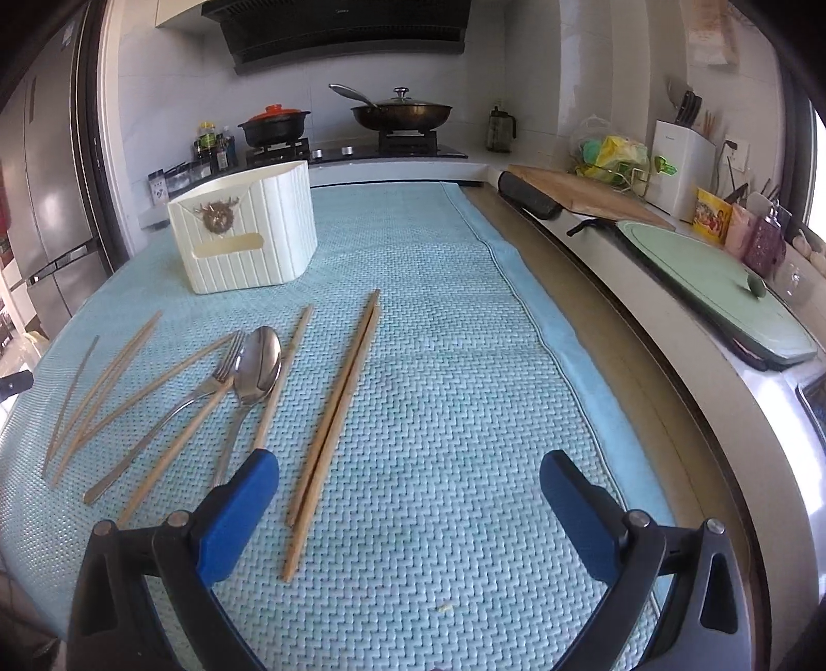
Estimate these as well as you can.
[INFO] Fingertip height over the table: 39mm
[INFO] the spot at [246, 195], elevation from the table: 87mm
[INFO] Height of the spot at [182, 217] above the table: 78mm
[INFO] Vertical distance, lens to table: 154mm
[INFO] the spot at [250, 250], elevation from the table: 24mm
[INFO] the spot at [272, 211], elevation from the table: 63mm
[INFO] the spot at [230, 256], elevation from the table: 20mm
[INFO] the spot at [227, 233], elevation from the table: 46mm
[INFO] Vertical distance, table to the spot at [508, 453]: 0mm
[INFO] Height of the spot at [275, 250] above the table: 22mm
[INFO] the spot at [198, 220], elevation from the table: 69mm
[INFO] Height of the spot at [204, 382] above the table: 0mm
